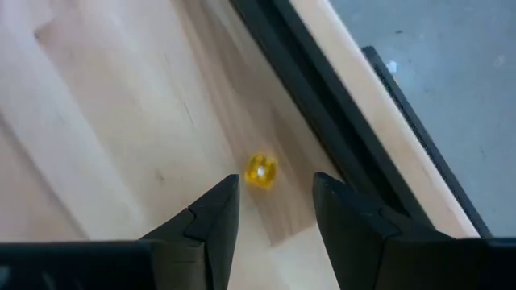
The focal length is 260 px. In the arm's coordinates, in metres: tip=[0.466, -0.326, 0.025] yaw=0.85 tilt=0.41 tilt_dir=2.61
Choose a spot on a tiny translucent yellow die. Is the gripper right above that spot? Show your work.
Tiny translucent yellow die: pixel (262, 165)
Where the gripper would land: (281, 181)
Offset right in the image ≈ -0.010 m
Offset up in the image ≈ 0.008 m
Image right, in the arm's axes = (cos(yaw), sin(yaw)) = (cos(0.85), sin(0.85)) = (0.660, 0.751)
Image up, in the arm's axes = (-sin(yaw), cos(yaw)) = (-0.751, 0.660)
Move = offset right × image right + offset up × image up = -0.010 × (0.660, 0.751) + 0.008 × (-0.751, 0.660) = (-0.013, -0.002) m
New position = tip + move = (0.466, -0.326) + (-0.013, -0.002) = (0.453, -0.328) m
Distance to move = √((-0.013)² + (-0.002)²) = 0.013 m
Lined up (within 0.02 m)? 0.013 < 0.02, so yes
